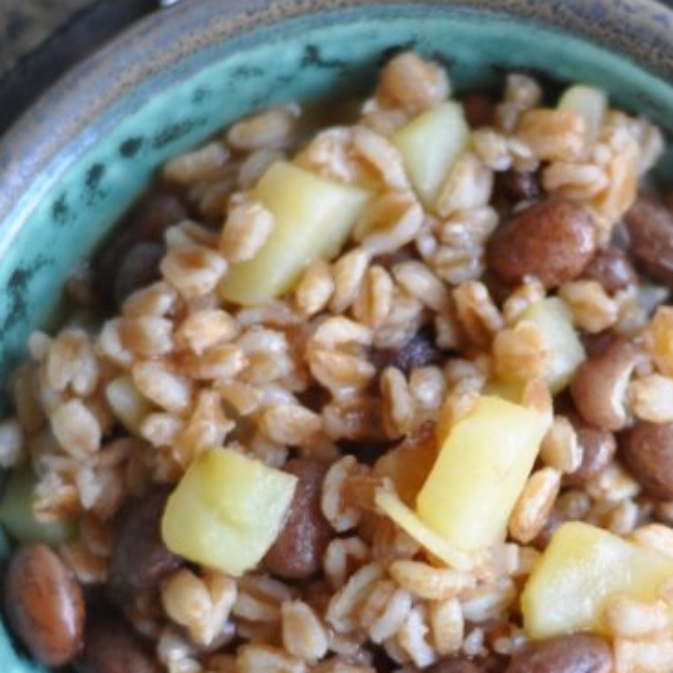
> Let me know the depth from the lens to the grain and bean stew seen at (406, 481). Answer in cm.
35.4 centimetres
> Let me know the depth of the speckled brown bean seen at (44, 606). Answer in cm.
36.2 centimetres
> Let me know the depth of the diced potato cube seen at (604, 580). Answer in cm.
35.8 centimetres
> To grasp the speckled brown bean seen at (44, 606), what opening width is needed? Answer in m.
0.011 metres
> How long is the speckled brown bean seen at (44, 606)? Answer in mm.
17 millimetres
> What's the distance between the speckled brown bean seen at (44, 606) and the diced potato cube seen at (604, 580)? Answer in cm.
7.7 centimetres
